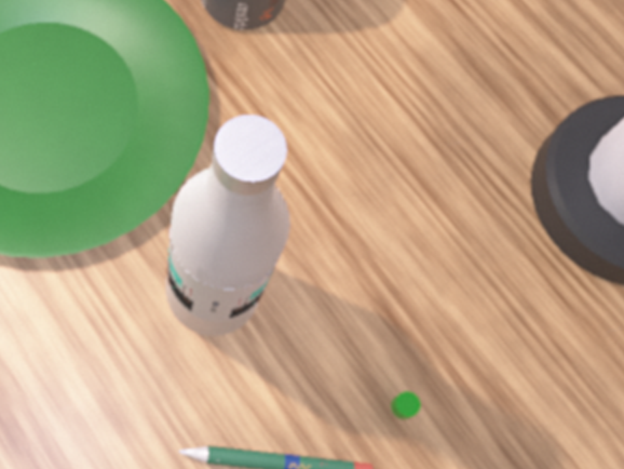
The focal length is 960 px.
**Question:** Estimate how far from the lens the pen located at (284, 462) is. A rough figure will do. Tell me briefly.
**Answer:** 0.58 m.

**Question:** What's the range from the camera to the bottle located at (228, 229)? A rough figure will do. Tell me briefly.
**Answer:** 0.45 m or so.

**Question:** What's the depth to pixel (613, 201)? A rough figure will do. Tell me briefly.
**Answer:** Around 0.63 m.

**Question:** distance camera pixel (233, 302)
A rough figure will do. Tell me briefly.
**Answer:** 0.53 m or so.

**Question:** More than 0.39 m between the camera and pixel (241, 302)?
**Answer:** yes

